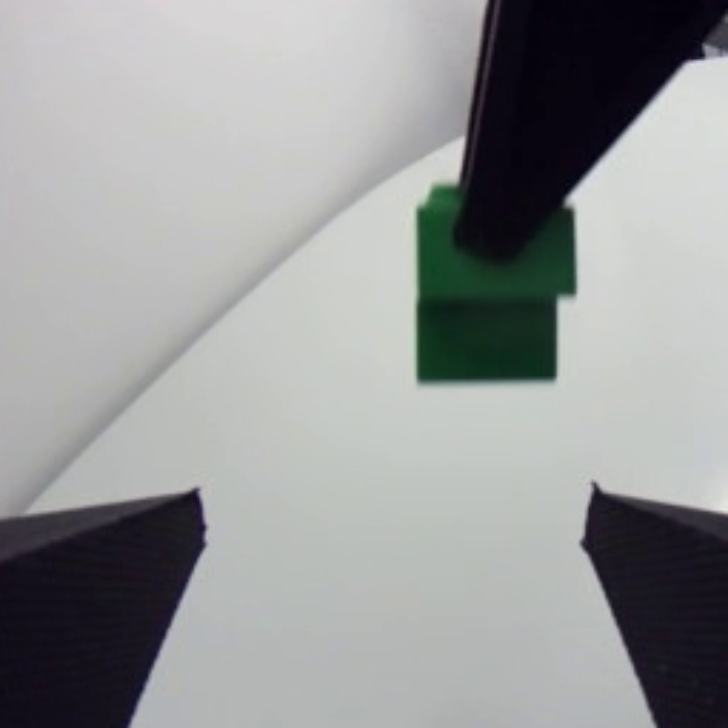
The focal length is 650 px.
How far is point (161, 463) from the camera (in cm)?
54.6
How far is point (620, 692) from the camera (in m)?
0.24
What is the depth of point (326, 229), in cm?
81.6
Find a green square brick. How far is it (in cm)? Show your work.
Pixel: (486, 341)
Edges: (417, 341), (554, 338)
Size in the image = sqrt((554 - 417)**2 + (341 - 338)**2) = 137 px
Real size ~ 2.8 cm
Depth = focal length * real size / size in the image = 650 * 2.8 / 137 = 13.3 cm
